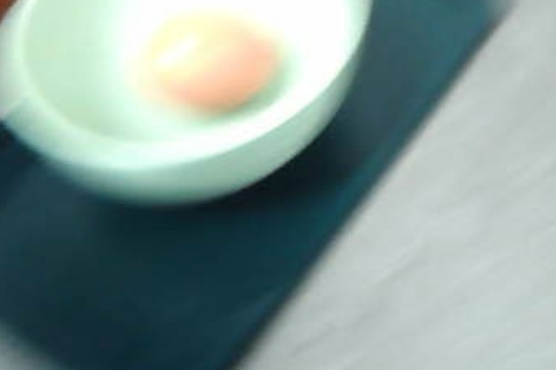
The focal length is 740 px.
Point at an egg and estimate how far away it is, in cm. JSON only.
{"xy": [209, 61], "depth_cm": 30.4}
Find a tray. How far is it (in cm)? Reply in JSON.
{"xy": [143, 300], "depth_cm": 28.8}
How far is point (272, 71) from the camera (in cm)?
32.3
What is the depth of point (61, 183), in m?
0.32
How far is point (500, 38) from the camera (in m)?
0.36
